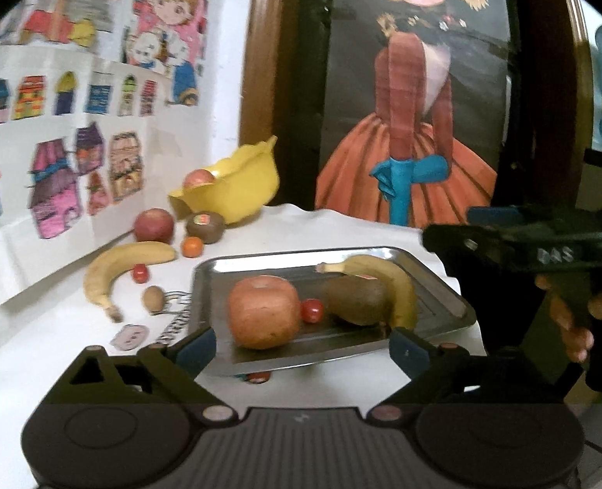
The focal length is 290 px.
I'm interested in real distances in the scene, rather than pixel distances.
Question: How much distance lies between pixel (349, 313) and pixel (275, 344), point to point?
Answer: roughly 8.0 cm

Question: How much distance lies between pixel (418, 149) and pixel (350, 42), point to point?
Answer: roughly 39.2 cm

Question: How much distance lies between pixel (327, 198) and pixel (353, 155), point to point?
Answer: roughly 16.2 cm

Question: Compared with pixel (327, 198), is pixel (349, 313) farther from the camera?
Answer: nope

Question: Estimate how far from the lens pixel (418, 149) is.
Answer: roughly 80.2 cm

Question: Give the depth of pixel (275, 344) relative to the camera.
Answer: roughly 23.0 cm

